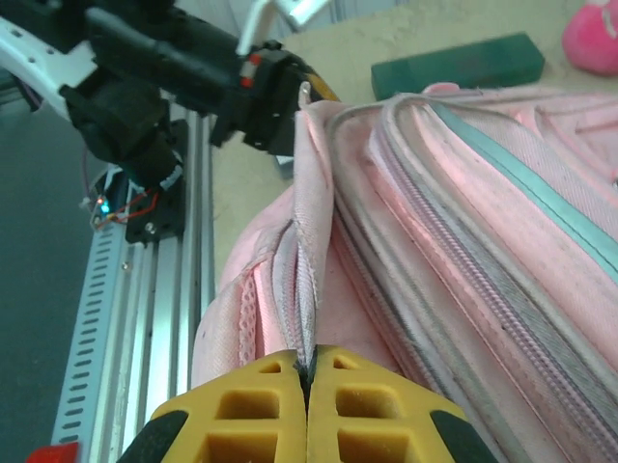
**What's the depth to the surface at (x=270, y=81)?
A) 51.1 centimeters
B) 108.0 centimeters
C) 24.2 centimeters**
C)

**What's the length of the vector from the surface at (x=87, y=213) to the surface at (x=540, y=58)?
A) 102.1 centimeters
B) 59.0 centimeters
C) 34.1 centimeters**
B)

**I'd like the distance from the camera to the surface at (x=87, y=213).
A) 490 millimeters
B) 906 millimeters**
A)

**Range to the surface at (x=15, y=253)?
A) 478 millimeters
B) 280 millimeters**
A)

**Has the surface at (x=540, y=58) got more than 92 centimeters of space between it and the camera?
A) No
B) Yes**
A)

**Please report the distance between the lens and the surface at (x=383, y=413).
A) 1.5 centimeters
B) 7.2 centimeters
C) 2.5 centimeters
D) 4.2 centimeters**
B)

